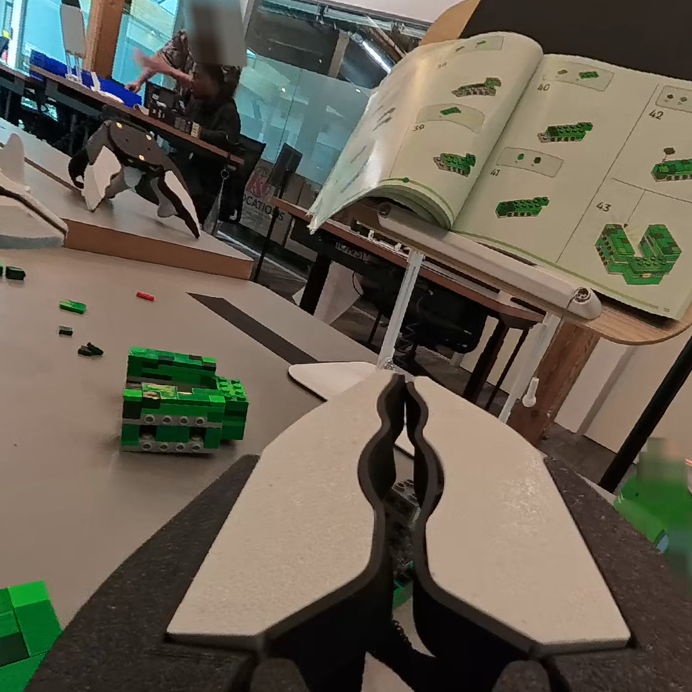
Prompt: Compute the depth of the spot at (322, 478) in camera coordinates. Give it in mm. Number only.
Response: 88

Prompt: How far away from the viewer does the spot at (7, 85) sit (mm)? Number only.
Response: 3945

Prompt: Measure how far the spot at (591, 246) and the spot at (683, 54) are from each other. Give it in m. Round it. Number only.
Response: 0.17

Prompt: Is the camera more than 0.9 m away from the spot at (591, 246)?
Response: no

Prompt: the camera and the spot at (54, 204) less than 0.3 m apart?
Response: no

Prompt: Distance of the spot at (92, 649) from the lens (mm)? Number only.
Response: 61

